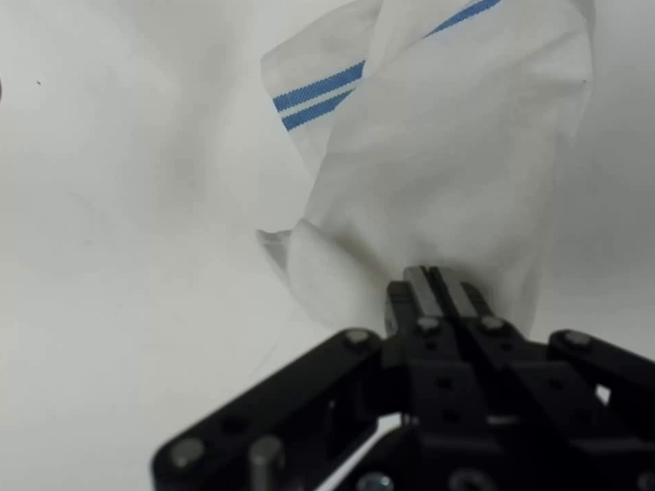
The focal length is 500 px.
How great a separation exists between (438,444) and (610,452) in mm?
27

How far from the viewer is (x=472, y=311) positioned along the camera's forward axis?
0.455ft

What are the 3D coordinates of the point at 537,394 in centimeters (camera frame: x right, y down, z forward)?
(4.0, 2.9, 9.5)

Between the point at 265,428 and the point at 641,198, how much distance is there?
0.344m

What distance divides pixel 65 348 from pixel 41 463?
0.465ft

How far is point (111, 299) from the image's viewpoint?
1.416ft

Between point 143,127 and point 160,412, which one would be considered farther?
point 160,412

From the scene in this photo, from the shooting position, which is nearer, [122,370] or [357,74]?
[357,74]

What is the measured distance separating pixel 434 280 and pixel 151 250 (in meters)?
0.309

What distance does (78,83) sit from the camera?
37.9cm

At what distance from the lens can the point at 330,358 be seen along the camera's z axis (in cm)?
11.4

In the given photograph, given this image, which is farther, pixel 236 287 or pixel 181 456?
pixel 236 287

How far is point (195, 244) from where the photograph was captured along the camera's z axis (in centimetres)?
40.4

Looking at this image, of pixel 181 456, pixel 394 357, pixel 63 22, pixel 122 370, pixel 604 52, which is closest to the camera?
pixel 181 456

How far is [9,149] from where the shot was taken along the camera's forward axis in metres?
0.404

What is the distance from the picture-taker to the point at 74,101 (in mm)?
384

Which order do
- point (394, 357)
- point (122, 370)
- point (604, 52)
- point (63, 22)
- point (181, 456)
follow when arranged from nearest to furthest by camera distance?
point (181, 456) → point (394, 357) → point (604, 52) → point (63, 22) → point (122, 370)

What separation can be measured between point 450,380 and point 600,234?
306 mm

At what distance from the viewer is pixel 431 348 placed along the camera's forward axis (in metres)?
0.120

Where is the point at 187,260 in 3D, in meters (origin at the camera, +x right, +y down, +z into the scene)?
(-0.114, 0.012, 0.409)

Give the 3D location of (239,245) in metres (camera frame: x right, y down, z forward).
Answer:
(-0.070, 0.000, 0.399)

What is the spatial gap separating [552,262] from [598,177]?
67mm

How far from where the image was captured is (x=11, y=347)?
1.522 ft
